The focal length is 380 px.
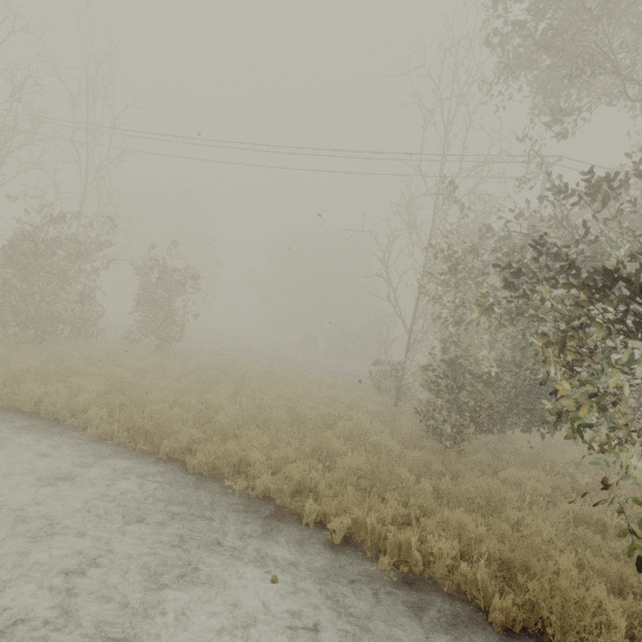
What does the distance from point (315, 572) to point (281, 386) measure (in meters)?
10.5

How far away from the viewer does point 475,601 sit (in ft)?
16.8

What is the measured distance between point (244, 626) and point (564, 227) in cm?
1008

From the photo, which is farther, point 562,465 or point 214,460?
point 562,465

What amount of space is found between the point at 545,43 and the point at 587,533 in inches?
418

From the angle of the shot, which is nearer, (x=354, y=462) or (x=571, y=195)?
(x=571, y=195)

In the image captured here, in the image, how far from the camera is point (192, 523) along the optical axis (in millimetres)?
5917

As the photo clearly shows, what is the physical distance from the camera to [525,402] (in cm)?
1055

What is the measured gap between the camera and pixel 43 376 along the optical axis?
32.5ft

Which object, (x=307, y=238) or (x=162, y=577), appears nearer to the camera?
(x=162, y=577)

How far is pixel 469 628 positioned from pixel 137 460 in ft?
20.0

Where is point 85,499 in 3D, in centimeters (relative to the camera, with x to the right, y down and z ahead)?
(-364, 274, 610)

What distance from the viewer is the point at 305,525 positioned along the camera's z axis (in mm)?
6247

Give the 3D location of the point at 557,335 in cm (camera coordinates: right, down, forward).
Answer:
(274, 15, 433)

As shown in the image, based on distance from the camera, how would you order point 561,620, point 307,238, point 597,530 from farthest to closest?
point 307,238
point 597,530
point 561,620

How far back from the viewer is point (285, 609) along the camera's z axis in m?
4.62

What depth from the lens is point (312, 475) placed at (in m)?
7.38

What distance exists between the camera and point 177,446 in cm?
785

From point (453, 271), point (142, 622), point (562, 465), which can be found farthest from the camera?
point (562, 465)

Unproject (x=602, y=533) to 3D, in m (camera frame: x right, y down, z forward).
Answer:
(5.44, 4.07, 7.44)
